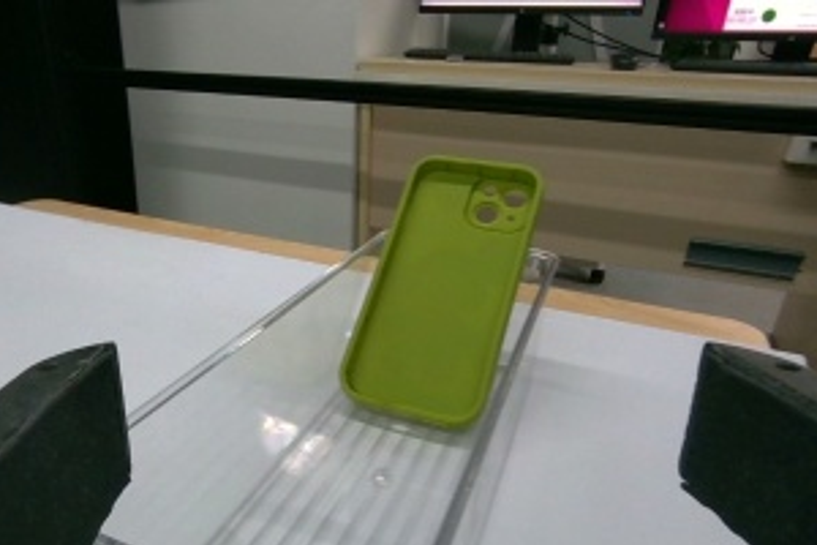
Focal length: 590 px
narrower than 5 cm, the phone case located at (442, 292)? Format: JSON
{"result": false}
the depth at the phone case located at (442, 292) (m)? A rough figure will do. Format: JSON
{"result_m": 0.32}
